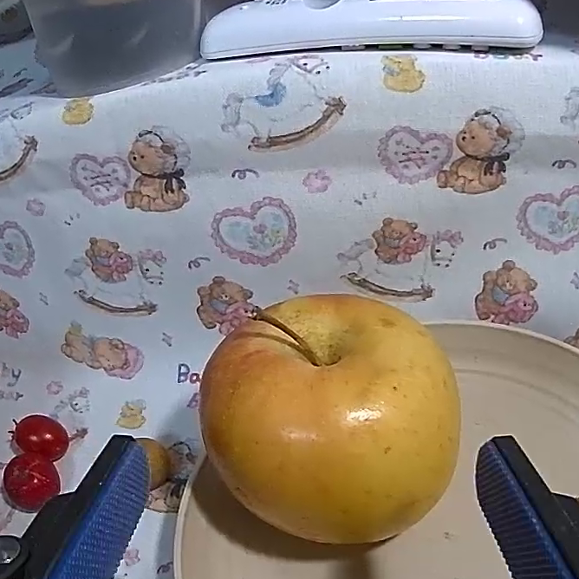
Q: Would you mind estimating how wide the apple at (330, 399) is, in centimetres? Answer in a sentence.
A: To fit around the apple at (330, 399), the fingers should spread 8.2cm.
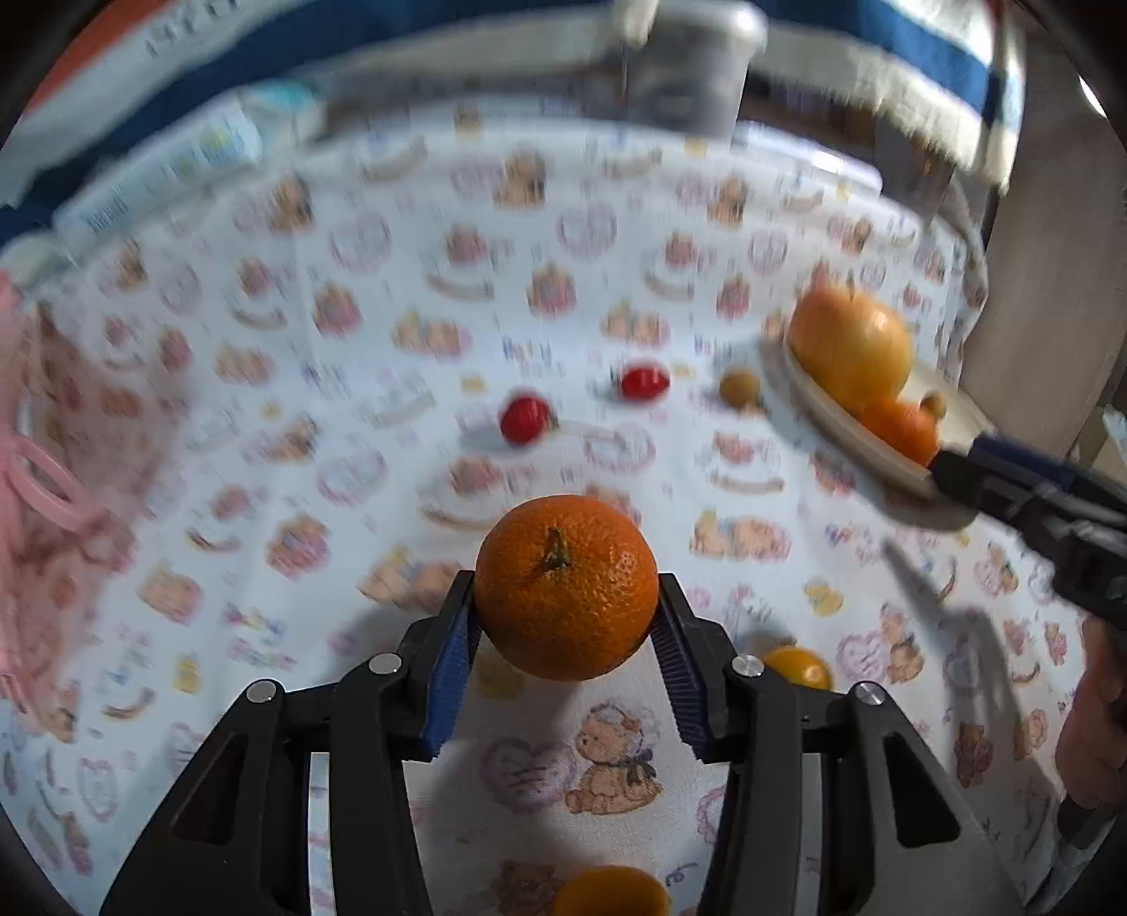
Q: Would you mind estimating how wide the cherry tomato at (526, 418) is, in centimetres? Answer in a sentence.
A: To fit around the cherry tomato at (526, 418), the fingers should spread 2.6cm.
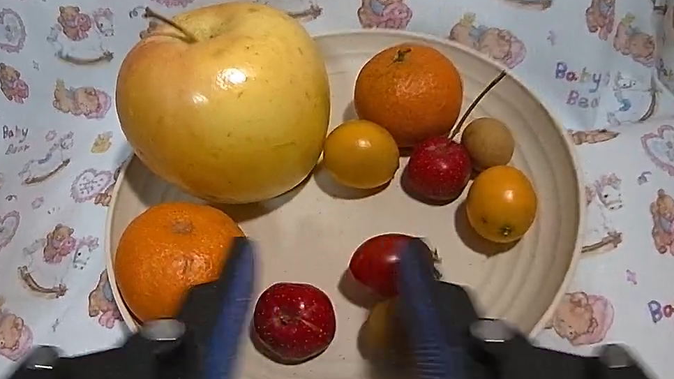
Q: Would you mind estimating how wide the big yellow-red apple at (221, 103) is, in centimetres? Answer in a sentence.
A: To fit around the big yellow-red apple at (221, 103), the fingers should spread 8.3cm.
